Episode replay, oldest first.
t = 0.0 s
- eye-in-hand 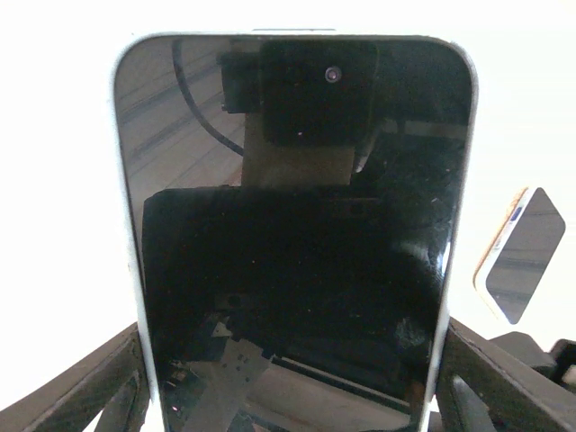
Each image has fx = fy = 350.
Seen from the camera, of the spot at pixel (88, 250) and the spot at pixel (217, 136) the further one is the spot at pixel (88, 250).
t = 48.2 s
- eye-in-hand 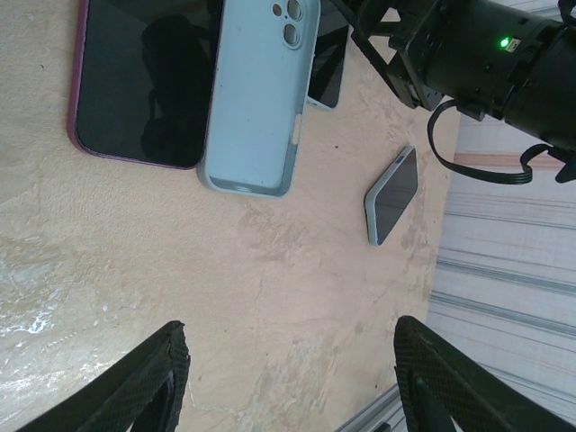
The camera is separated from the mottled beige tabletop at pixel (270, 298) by 29 cm.
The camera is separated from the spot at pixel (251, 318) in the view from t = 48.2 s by 27 cm.
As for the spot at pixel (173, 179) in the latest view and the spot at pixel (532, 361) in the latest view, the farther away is the spot at pixel (532, 361) in the latest view.
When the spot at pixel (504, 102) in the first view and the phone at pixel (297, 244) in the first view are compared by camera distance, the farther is the spot at pixel (504, 102) in the first view.
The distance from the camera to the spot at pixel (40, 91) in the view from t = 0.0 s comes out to 21 cm.
